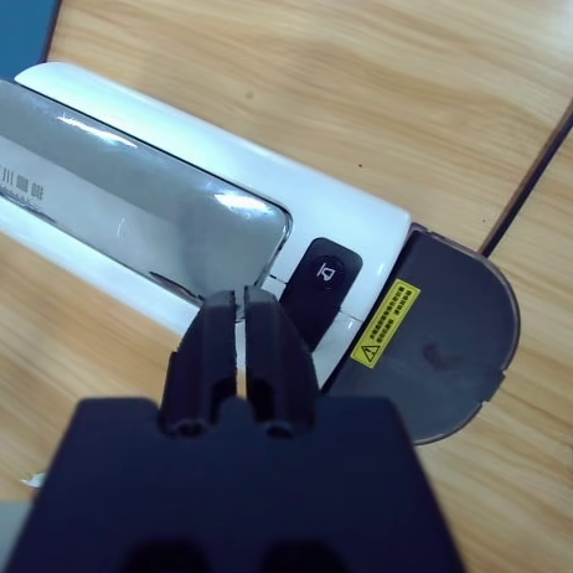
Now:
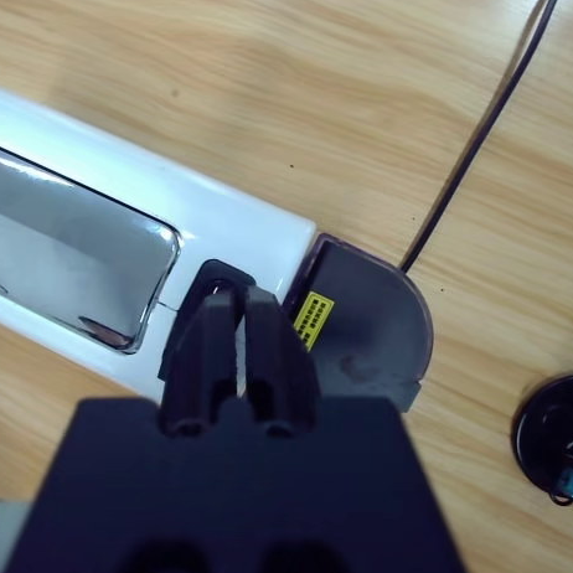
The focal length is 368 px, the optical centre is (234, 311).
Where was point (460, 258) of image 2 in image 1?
[532, 263]
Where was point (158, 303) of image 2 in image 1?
[268, 275]
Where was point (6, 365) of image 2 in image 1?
[76, 345]
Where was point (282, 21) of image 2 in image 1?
[358, 26]
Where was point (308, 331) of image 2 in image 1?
[391, 317]
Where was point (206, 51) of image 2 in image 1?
[282, 55]
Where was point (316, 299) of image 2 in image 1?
[402, 286]
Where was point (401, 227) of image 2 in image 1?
[470, 229]
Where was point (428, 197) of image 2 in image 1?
[500, 200]
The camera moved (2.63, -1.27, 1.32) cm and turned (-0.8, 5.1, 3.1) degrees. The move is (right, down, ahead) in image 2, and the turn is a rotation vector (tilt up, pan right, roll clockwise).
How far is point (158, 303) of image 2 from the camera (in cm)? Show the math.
In image 1: (268, 275)
Lens distortion: small
Without the rotation = (268, 275) rotated by (0.8, -5.1, -3.1) degrees = (233, 269)
Shift in x = 233 - 158 = 75 px
Pixels from centre = 233 - 234 = -1 px
Depth = (focal length * move right - pixels from centre * move ahead) / shift = (368 * 2.63 - (-1) * 1.32) / 75 = (967.84 - (-1.32)) / 75 = 969.16 / 75 = 12.9 cm
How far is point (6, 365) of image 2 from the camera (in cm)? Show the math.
In image 1: (76, 345)
Lens distortion: small
Without the rotation = (76, 345) rotated by (0.8, -5.1, -3.1) degrees = (38, 351)
Shift in x = 38 - 6 = 32 px
Pixels from centre = 38 - 234 = -196 px
Depth = (focal length * move right - pixels from centre * move ahead) / shift = (368 * 2.63 - (-196) * 1.32) / 32 = (967.84 - (-258.72)) / 32 = 1226.56 / 32 = 38.3 cm
